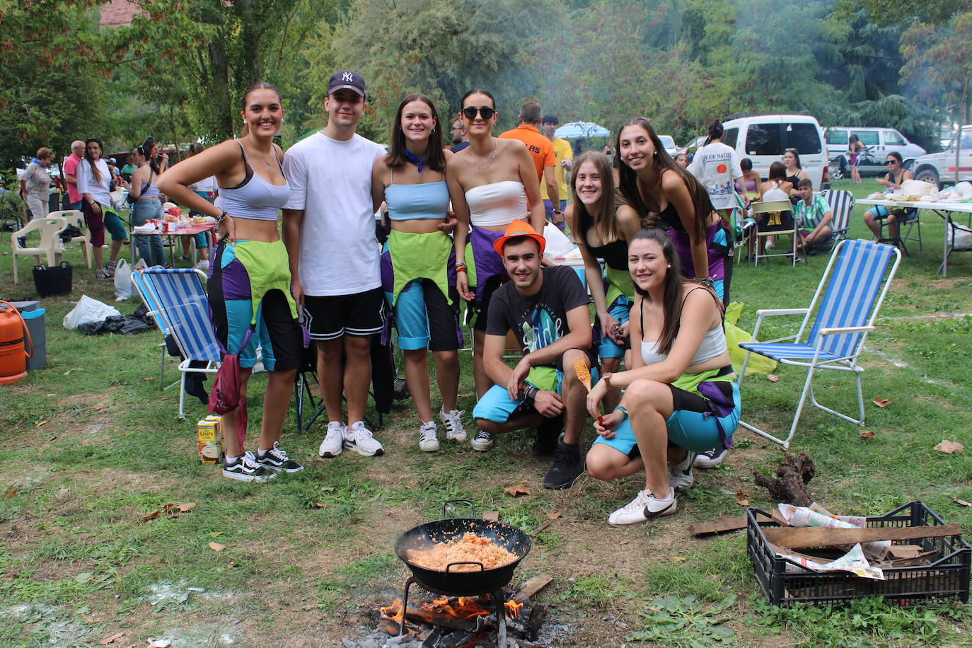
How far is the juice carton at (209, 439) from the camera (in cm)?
443.8
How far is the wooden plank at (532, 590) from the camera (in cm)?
299.2
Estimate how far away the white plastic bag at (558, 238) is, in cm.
632.0
